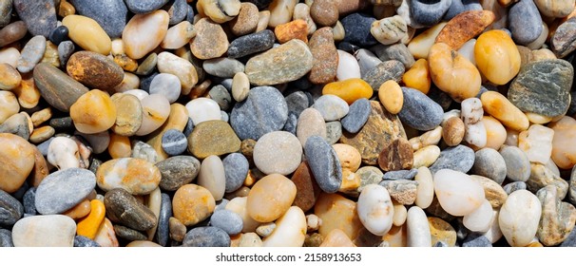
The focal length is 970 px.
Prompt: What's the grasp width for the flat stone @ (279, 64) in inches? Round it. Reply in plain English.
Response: The true width of the flat stone @ (279, 64) is 1 in.

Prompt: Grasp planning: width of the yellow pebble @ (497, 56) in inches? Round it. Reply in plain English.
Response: Measured across, the yellow pebble @ (497, 56) comes to 1 in.

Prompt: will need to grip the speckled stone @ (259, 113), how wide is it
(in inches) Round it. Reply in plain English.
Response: In reality, the speckled stone @ (259, 113) is 1 in wide.

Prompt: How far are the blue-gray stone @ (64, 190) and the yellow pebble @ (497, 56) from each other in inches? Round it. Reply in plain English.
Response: The actual distance between the blue-gray stone @ (64, 190) and the yellow pebble @ (497, 56) is close to 11 in.

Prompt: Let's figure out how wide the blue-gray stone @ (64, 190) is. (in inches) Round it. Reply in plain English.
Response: A grasp on the blue-gray stone @ (64, 190) requires a jaw opening of about 1 in.

